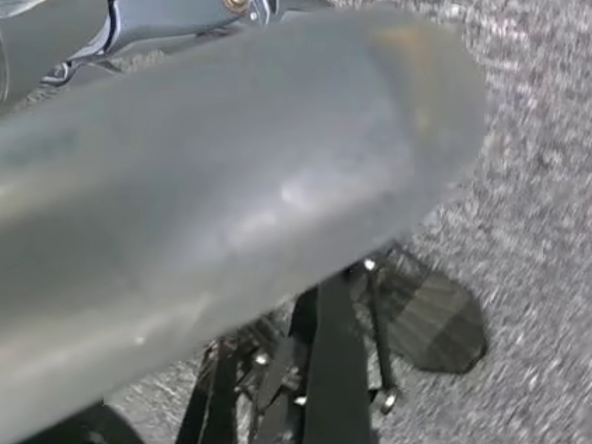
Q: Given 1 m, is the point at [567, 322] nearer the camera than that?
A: Yes.
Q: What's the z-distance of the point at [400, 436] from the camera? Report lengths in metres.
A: 0.666 m from the camera.
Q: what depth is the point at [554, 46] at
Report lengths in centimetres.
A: Close to 53.9 cm.
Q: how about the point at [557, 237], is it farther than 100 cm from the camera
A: No.
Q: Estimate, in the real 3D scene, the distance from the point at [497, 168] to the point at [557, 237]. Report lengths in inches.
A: Straight line: 3.1 in.
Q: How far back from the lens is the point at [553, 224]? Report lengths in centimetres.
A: It's about 56.7 cm away.
